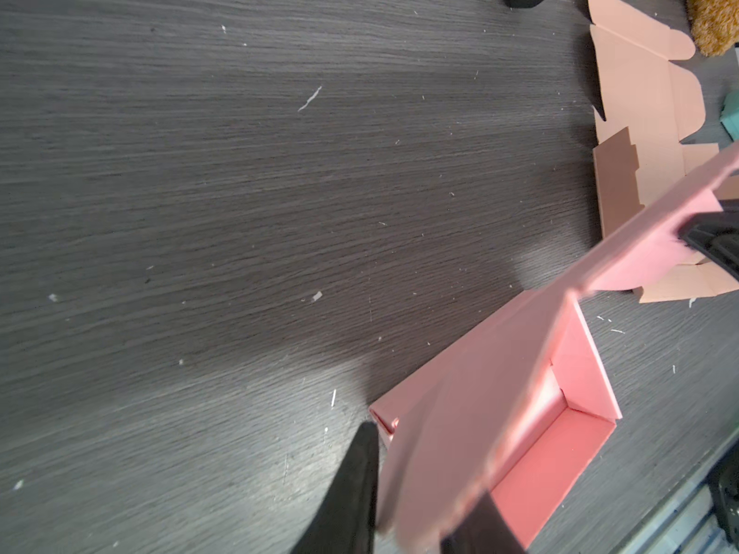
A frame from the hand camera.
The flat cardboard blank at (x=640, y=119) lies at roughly 30.8 centimetres from the camera.
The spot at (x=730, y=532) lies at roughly 29.0 centimetres from the camera.
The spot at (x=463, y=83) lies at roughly 23.6 centimetres from the camera.
